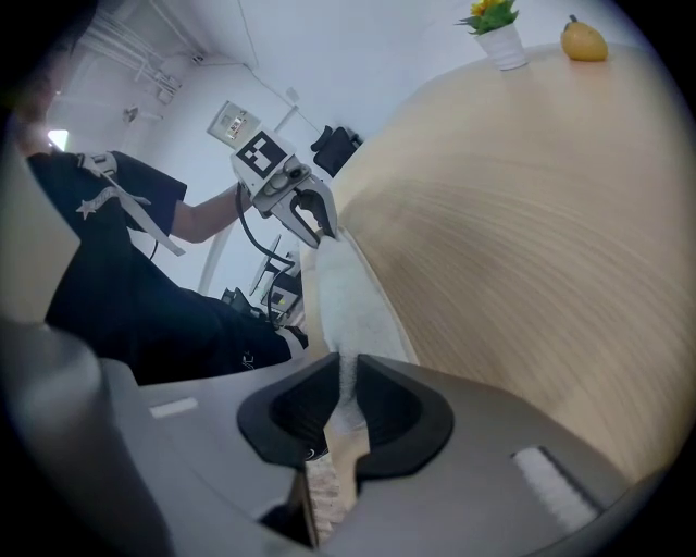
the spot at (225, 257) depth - 209 centimetres
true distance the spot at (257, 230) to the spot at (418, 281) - 248 centimetres
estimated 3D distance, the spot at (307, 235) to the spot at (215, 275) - 281 centimetres
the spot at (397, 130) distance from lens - 38 centimetres
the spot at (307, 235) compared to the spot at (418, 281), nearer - the spot at (418, 281)
